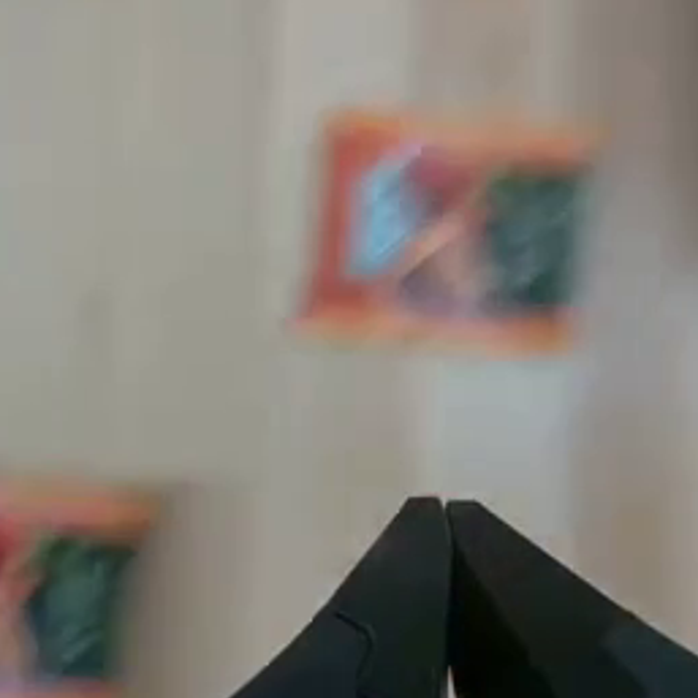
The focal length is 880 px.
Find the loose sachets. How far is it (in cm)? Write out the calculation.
Location: (452, 229)
Edges: (316, 211), (574, 247)
Apparent size = sqrt((574 - 316)^2 + (247 - 211)^2) = 260 px
Real size: about 7.6 cm
Distance from the camera = focal length * real size / apparent size = 880 * 7.6 / 260 = 25.7 cm
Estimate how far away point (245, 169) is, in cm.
26.0
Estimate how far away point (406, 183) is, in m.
0.26
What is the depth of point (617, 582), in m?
0.25
